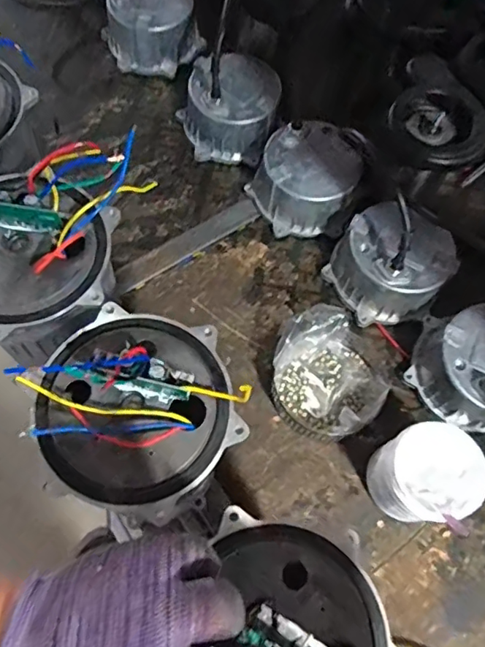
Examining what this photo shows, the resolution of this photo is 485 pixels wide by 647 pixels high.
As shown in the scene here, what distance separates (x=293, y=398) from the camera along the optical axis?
0.649 meters

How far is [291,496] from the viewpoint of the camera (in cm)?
61.3

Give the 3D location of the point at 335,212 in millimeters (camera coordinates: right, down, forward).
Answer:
(126, -150, 716)

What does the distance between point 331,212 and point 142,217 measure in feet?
0.891

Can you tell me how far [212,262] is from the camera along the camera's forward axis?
732 millimetres

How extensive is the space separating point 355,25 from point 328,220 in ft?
1.066

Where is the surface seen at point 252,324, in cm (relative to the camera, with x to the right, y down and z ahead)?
(1.3, 0.2, 69.5)

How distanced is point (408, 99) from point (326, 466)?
470mm

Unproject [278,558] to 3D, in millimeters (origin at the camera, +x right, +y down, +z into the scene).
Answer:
(25, 160, 353)

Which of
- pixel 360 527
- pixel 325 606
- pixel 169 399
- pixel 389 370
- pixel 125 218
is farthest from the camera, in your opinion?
pixel 125 218

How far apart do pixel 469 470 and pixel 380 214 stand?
31.9 centimetres

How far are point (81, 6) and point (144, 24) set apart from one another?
7.68 inches

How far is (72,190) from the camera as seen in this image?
1.470ft

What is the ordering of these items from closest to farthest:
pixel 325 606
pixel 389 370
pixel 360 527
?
pixel 325 606, pixel 360 527, pixel 389 370

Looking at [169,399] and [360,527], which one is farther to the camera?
[360,527]

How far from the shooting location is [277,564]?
351 mm

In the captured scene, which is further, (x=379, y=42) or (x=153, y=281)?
(x=379, y=42)

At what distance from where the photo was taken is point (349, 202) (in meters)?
0.722

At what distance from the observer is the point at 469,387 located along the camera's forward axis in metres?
0.589

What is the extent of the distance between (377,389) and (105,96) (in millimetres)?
642

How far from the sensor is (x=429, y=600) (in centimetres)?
57.9

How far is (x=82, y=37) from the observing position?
35.03 inches

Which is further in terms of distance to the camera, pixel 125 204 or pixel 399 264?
pixel 125 204
